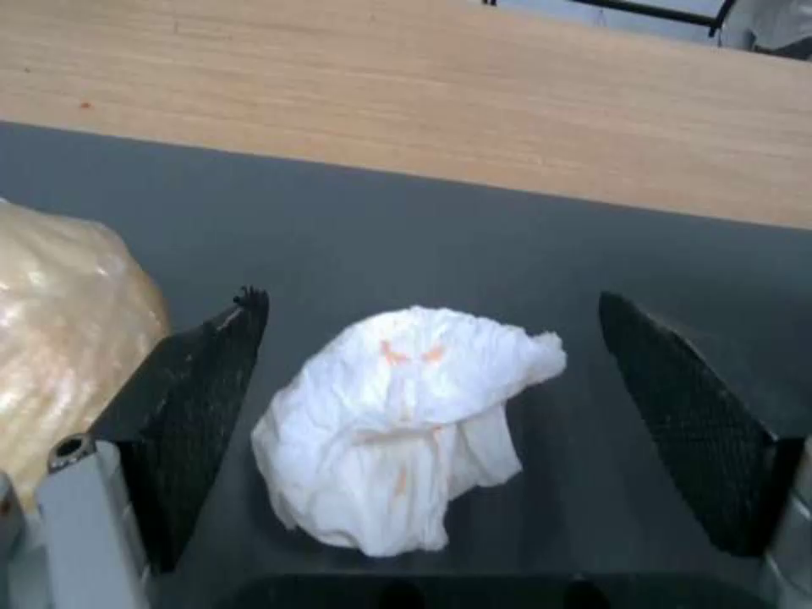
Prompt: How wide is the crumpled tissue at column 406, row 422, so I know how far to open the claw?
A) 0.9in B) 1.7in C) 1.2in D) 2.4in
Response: D)

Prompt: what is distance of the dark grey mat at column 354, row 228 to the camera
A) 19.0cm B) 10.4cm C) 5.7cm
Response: A)

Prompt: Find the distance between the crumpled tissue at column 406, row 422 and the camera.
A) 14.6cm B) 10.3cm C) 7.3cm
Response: B)

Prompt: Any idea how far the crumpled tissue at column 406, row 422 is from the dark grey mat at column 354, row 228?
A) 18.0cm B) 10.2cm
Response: B)

